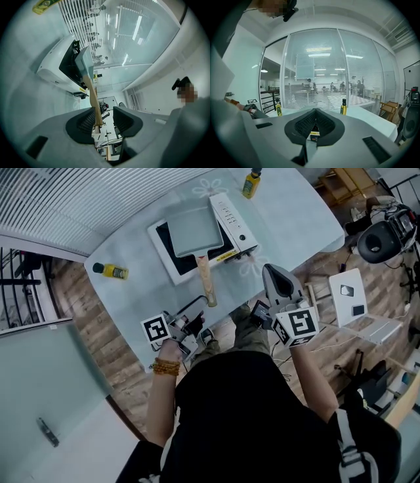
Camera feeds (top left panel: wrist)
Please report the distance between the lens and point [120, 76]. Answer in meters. 1.355 meters
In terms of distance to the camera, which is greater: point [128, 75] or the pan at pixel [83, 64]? point [128, 75]
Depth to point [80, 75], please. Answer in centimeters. 22.8 centimeters
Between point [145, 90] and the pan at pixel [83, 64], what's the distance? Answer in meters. 3.176 meters
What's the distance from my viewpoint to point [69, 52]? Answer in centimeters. 14.9 centimeters
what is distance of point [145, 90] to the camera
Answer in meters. 2.301 meters
